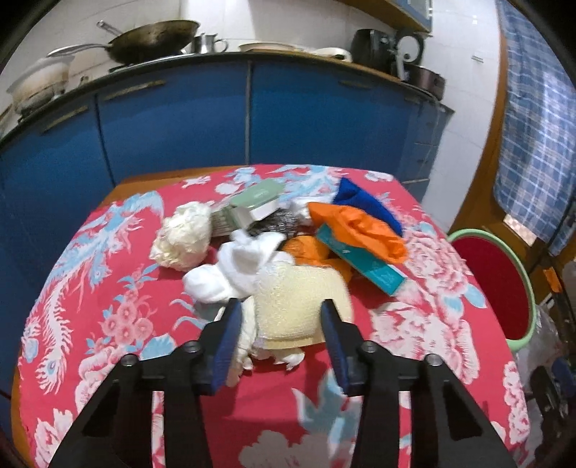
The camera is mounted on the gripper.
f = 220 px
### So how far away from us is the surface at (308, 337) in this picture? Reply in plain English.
I'd say 125 millimeters.

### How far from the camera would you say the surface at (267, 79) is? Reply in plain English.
About 458 millimeters from the camera.

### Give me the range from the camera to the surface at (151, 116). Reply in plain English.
The camera is 383 millimeters from the surface at (151, 116).

